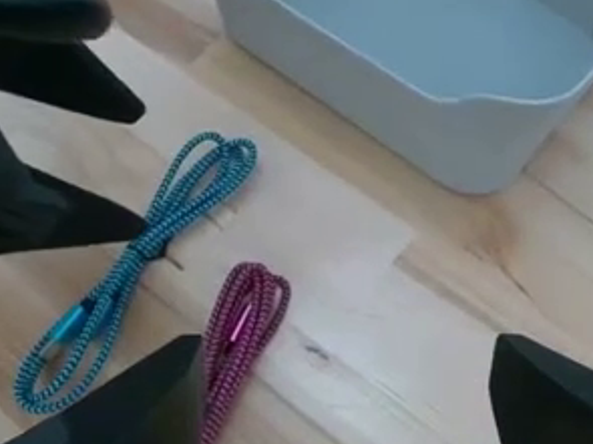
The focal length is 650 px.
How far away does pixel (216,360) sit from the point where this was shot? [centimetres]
26.2
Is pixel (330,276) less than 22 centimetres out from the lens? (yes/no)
No
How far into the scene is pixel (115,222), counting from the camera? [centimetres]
23.6
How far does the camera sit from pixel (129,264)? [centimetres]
28.3
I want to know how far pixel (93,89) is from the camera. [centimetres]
27.3
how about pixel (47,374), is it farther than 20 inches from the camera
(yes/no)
No
